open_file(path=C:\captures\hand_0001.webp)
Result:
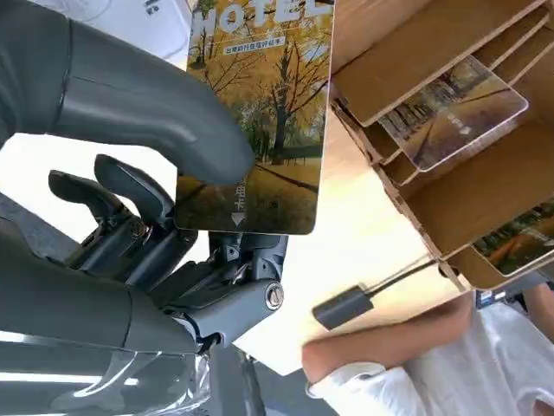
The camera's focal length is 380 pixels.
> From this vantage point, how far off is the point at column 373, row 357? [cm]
It's about 56.1 cm away.
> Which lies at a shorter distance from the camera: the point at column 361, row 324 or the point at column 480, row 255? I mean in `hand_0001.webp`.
Should be the point at column 480, row 255.
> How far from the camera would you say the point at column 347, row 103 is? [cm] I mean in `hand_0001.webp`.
The point at column 347, row 103 sits about 21.6 cm away.
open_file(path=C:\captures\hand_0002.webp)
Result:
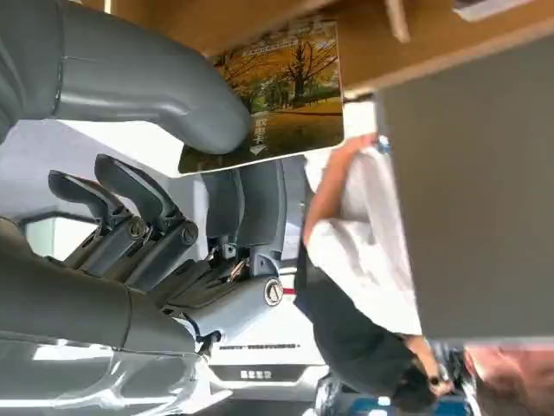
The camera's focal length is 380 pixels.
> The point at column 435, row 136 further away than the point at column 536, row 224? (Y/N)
Y
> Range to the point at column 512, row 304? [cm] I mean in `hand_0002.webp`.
Its depth is about 20.8 cm.
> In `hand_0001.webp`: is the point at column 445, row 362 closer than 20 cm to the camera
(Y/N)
N
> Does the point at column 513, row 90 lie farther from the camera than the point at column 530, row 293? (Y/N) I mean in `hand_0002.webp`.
Y
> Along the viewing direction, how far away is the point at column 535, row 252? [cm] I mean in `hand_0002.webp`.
Estimated at 21.6 cm.
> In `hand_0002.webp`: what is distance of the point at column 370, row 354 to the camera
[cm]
Around 184.8 cm.
